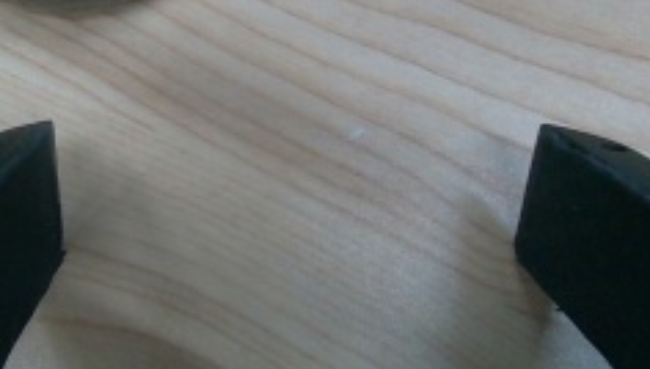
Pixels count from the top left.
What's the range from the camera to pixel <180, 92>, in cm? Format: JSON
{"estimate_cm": 11.2}
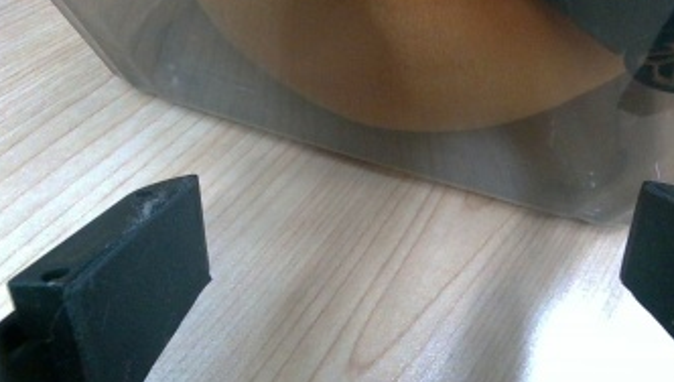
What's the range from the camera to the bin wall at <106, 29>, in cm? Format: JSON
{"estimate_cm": 13.8}
